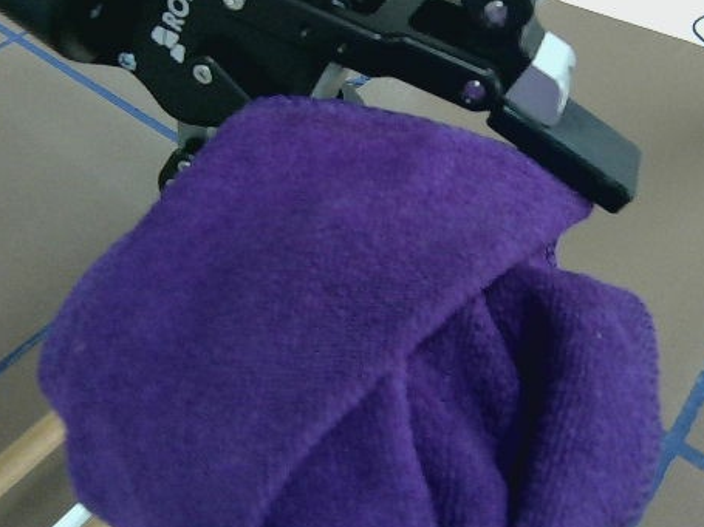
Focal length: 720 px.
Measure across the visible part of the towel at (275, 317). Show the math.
True size: about 11.6 cm
Endpoints: (58, 317), (649, 317)
Apparent size = 649 - 58 = 591 px
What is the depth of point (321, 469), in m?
0.115
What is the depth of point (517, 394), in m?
0.131
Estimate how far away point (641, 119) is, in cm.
65.2
